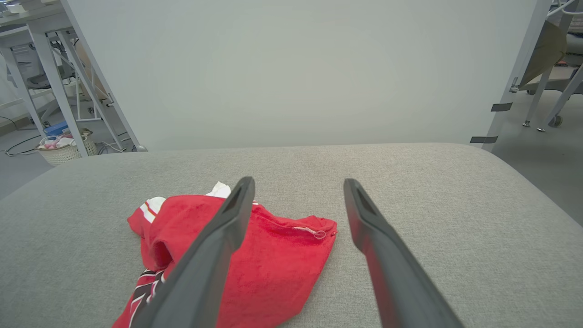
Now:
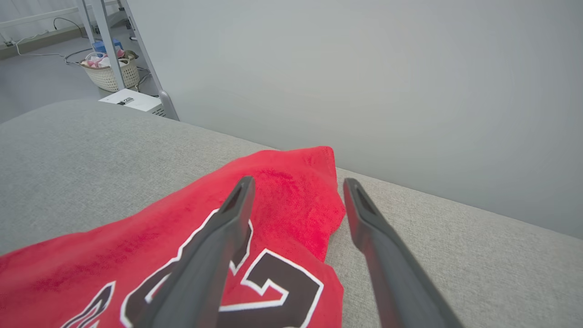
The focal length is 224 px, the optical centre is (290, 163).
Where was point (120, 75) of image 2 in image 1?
[84, 148]
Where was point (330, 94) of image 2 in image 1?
[271, 111]
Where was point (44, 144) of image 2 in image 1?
[88, 176]
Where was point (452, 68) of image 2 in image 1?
[328, 80]
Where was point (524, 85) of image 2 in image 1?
[363, 79]
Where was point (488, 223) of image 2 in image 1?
[364, 143]
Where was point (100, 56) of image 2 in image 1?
[54, 139]
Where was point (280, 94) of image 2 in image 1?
[239, 120]
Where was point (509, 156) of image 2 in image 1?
[375, 117]
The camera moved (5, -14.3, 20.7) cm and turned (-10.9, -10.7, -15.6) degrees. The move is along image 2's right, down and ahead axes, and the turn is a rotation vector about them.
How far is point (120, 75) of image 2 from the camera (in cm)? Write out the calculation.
Match in image 1: (84, 148)
Lens distortion: too large to triangulate
Estimated depth ≈ 105.8 cm
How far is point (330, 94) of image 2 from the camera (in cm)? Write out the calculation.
Match in image 1: (271, 111)
Lens distortion: small
Corrected for the turn = (271, 111) rotated by (10.9, 10.7, 15.6) degrees = (335, 66)
Shift in y = 66 - 94 = -28 px
Pixels from centre = 66 - 163 = -97 px
Depth = (focal length · move down - pixels from centre · move ahead) / shift = (224 · (-14.3) - (-97) · 20.7) / (-28) = (-3203.2 - (-2007.9)) / (-28) = -1195.3 / (-28) = 42.7 cm
